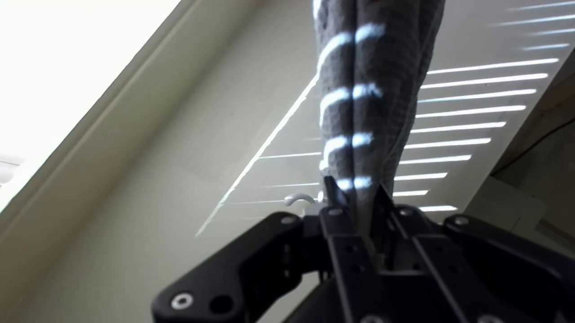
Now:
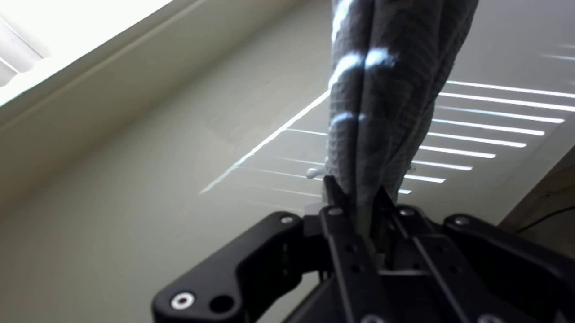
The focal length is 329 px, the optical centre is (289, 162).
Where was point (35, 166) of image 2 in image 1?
[43, 248]
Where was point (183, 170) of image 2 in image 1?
[175, 217]
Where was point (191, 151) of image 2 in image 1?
[177, 198]
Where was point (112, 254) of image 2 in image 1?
[133, 307]
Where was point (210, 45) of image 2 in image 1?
[168, 94]
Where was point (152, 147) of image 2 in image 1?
[141, 202]
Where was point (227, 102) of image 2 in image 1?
[199, 142]
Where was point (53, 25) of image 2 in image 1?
[15, 135]
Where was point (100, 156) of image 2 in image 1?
[97, 221]
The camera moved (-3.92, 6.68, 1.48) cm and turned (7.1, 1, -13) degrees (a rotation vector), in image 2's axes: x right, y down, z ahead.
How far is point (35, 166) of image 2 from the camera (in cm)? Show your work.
Match in image 1: (43, 248)
Lens distortion: small
Corrected for the turn = (43, 248) rotated by (-7.1, -1, 13) degrees = (8, 232)
Parallax in y = 232 - 166 = 66 px
Pixels from centre = 232 - 162 = 70 px
Depth = (focal length × move down - pixels from centre × move ahead) / parallax = (329 × 6.68 - 70 × 1.48) / 66 = (2197.72 - 103.6) / 66 = 2094.12 / 66 = 31.7 cm
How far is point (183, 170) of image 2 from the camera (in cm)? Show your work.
Match in image 1: (175, 217)
Lens distortion: small
Corrected for the turn = (175, 217) rotated by (-7.1, -1, 13) degrees = (151, 231)
Parallax in y = 231 - 170 = 61 px
Pixels from centre = 231 - 162 = 69 px
Depth = (focal length × move down - pixels from centre × move ahead) / parallax = (329 × 6.68 - 69 × 1.48) / 61 = (2197.72 - 102.12) / 61 = 2095.6 / 61 = 34.4 cm
